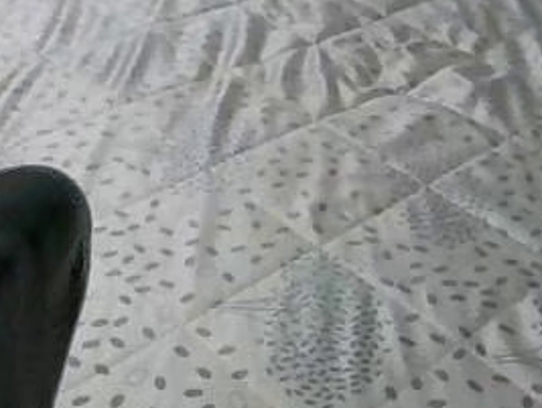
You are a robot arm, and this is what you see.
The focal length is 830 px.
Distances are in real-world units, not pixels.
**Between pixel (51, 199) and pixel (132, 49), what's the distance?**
About 566 mm.

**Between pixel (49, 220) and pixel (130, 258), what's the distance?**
About 366 mm.

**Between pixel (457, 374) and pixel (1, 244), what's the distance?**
About 351 mm.

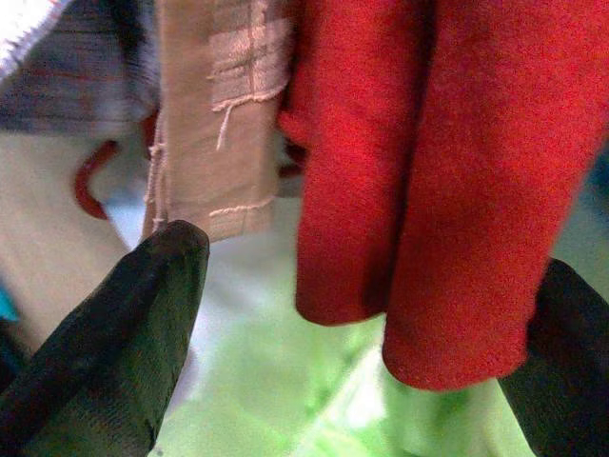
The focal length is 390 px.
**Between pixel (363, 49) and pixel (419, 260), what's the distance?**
About 40 mm.

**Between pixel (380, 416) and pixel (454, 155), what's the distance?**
About 287 mm.

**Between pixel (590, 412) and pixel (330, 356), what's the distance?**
About 199 mm.

